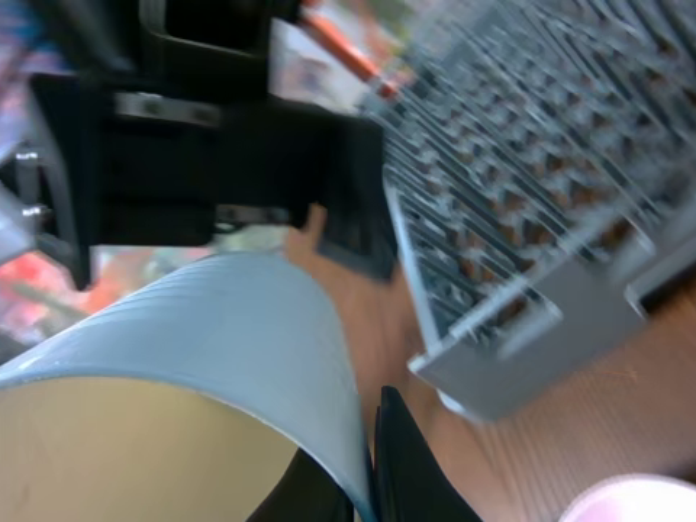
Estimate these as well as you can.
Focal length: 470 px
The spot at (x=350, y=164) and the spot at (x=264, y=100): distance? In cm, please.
4.6 centimeters.
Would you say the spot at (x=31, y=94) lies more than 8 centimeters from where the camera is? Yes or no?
Yes.
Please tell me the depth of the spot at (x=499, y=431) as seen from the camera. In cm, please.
38.3 centimeters.
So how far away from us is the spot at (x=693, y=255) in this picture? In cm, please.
29.2 centimeters.
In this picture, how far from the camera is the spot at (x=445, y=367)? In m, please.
0.344 meters.
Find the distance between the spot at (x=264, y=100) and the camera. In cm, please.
19.6 centimeters.
